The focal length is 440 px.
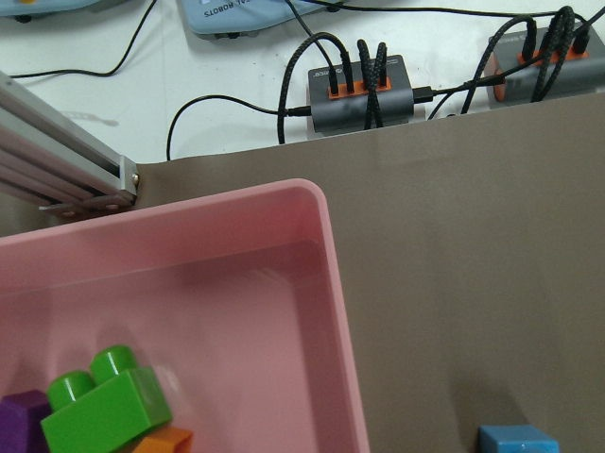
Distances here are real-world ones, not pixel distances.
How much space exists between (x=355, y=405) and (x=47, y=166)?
21.4cm

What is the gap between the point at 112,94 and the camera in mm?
482

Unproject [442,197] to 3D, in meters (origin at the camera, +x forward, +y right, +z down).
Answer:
(0.303, 0.096, -0.019)

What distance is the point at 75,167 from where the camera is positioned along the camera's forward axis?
257mm

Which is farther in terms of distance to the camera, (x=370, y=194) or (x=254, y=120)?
(x=254, y=120)

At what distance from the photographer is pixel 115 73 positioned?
48.7cm

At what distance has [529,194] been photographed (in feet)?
0.972

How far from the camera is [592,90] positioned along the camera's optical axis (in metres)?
0.398

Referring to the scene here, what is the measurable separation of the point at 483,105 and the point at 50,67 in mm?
476

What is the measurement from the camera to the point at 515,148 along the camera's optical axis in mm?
304

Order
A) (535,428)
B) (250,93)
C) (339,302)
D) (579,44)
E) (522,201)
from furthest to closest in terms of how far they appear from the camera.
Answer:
1. (250,93)
2. (579,44)
3. (522,201)
4. (535,428)
5. (339,302)

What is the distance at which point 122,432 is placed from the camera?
261mm

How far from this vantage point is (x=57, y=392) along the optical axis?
27.8cm

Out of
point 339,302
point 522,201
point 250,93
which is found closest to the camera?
point 339,302

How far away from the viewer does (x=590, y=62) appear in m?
0.387

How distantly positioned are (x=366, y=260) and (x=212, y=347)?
0.121 m

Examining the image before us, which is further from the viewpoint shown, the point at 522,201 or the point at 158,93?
the point at 158,93

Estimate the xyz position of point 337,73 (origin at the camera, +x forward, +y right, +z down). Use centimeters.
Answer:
(42.5, 3.2, -14.8)

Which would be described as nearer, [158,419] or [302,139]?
[158,419]

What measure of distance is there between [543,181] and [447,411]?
6.52 inches

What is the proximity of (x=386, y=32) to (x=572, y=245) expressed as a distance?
29.0cm

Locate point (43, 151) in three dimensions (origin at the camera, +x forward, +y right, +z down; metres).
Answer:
(0.231, -0.137, -0.039)

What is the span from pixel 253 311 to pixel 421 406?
12.4cm
